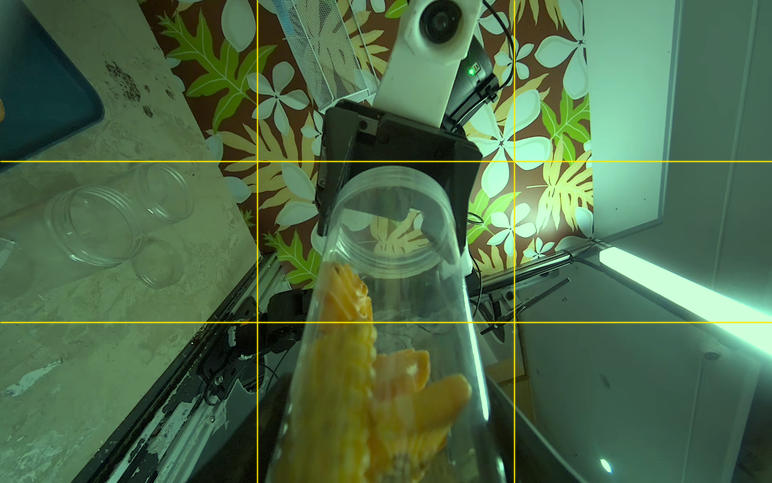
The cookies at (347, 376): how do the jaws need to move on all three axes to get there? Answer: 0.4 inches left; 1.2 inches up; 0.7 inches back.
